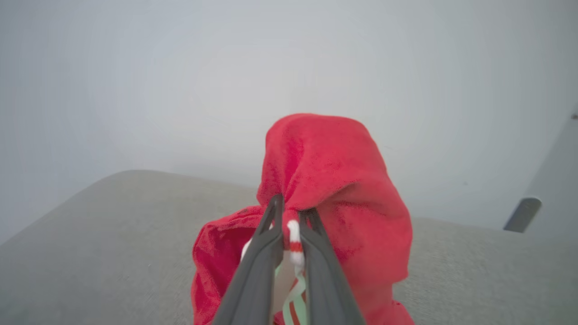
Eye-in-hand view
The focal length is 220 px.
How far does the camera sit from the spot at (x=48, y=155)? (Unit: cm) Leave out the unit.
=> 82
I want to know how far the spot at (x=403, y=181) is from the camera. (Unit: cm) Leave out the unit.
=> 47
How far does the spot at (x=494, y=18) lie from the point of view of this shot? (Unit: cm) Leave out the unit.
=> 29
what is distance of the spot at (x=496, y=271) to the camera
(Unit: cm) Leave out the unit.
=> 24
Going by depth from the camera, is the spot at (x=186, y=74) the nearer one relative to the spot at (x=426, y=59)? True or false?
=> false
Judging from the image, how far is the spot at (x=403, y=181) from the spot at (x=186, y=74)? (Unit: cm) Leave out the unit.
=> 55
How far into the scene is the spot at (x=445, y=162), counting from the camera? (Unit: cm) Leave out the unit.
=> 42
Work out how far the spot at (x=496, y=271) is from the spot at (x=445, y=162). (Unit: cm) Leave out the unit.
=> 22
